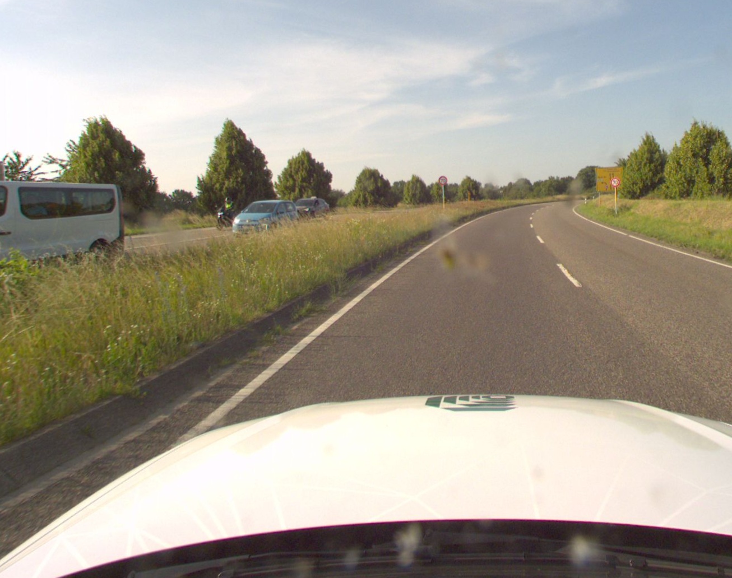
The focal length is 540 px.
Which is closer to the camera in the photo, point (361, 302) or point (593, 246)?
point (361, 302)

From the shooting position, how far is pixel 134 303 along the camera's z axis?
6.84m

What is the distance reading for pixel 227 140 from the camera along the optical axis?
5377cm

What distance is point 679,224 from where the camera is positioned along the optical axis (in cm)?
1975

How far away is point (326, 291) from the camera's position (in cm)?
906

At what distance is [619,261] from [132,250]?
9.99 metres

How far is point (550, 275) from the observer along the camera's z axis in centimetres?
1037

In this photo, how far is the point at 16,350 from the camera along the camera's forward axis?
197 inches

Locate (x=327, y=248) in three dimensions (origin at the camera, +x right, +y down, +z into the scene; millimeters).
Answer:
(-763, -855, 11913)

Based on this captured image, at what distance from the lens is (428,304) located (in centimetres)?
802

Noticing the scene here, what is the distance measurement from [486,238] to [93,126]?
103 ft

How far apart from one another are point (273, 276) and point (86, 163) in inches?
1404

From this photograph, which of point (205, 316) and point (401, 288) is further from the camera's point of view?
point (401, 288)

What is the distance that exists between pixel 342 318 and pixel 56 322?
3.04 metres

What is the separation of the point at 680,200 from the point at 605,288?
22.7 m

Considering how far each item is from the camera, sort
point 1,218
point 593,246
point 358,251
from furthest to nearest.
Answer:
point 593,246
point 358,251
point 1,218

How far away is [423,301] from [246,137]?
166ft

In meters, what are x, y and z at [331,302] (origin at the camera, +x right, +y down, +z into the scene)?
(-0.46, 0.17, 8.55)

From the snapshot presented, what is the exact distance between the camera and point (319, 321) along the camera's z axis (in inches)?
283

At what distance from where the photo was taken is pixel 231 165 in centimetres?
5376

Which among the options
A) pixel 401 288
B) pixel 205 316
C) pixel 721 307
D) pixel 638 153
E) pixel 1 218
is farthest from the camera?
pixel 638 153

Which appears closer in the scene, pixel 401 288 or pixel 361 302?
pixel 361 302

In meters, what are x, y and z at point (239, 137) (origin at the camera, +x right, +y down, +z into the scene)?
(-12.05, -14.52, 53.82)
